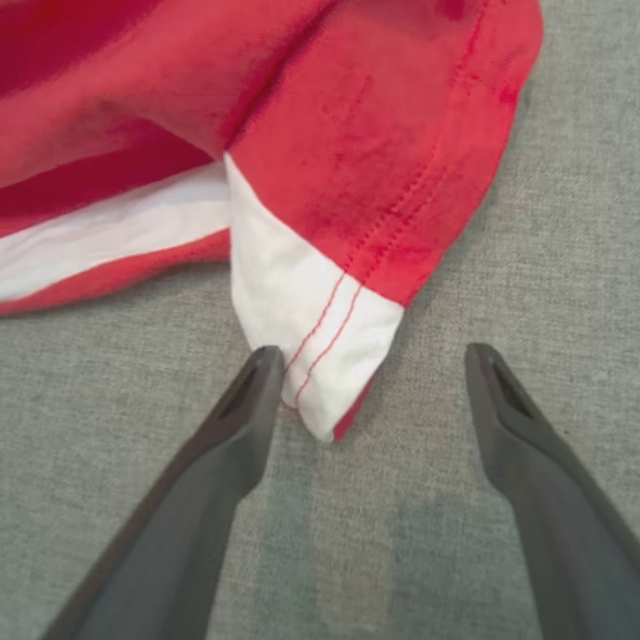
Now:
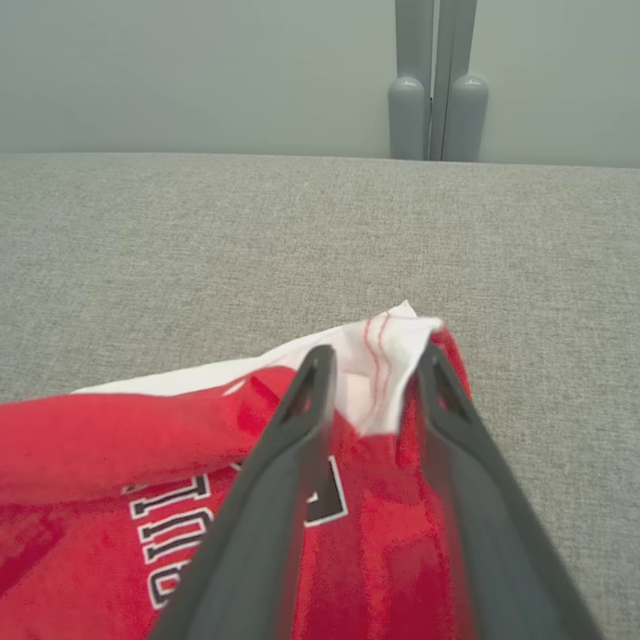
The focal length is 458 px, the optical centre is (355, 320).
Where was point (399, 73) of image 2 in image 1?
out of view
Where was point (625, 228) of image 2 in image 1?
out of view
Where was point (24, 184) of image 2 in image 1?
out of view
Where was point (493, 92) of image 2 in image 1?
out of view
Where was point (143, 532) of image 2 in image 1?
out of view
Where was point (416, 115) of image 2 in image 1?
out of view
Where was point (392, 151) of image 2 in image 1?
out of view
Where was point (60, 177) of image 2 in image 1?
out of view
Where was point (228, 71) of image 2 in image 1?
out of view
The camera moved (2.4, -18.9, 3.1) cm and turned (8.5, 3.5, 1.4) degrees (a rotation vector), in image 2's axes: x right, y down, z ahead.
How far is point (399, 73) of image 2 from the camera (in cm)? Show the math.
Same point in image 1: out of view, so can't triangulate
Depth ≈ 48.6 cm
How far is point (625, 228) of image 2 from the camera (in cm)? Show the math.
Same point in image 1: out of view, so can't triangulate
Depth ≈ 22.5 cm
